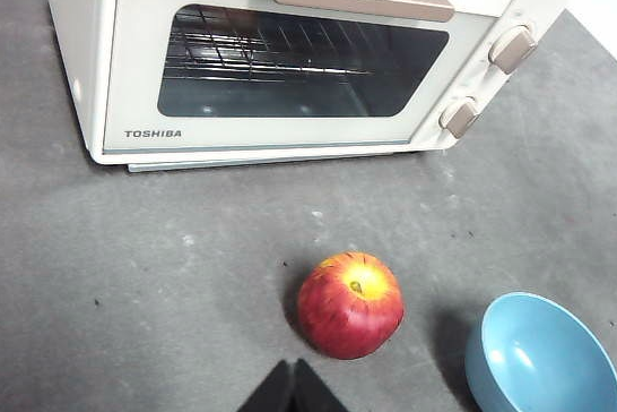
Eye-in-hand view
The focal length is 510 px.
To move the empty blue bowl located at (544, 369) farther from the frame's centre, would a left or right pan of the camera help?
Answer: left
Sliding the camera sideways to centre the empty blue bowl located at (544, 369), which way should it move, left or right?
Answer: right
